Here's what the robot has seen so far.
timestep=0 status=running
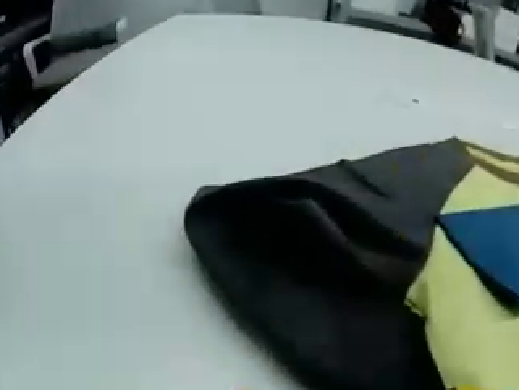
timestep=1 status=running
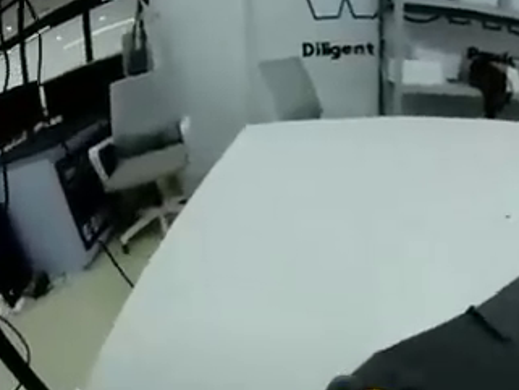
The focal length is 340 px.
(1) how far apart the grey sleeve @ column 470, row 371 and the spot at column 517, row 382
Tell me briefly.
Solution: It's about 0.041 metres.
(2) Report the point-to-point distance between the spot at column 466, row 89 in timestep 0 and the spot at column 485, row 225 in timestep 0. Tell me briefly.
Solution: About 0.423 metres, straight-line.
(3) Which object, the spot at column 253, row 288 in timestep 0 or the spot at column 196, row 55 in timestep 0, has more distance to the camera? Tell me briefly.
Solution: The spot at column 196, row 55 in timestep 0 is the farther one.
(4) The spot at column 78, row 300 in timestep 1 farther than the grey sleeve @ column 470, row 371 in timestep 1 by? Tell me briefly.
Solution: by 1.404 metres
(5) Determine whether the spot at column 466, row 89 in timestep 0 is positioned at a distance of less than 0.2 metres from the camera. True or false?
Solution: False
